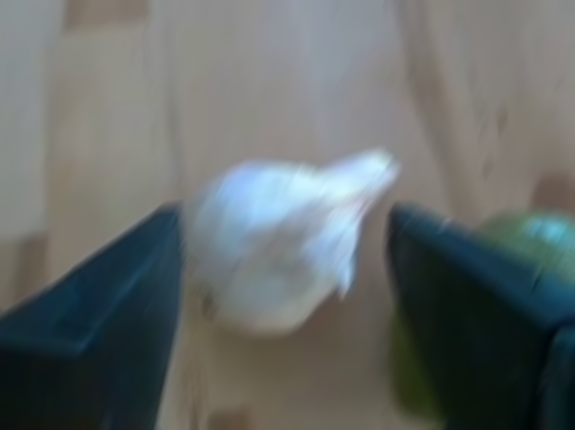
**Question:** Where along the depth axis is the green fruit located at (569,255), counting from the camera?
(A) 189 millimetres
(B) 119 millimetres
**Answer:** B

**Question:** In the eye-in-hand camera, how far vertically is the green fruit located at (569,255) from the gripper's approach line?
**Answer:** 11 millimetres down

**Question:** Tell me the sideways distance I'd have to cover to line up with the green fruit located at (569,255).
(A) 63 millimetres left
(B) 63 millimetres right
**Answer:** B

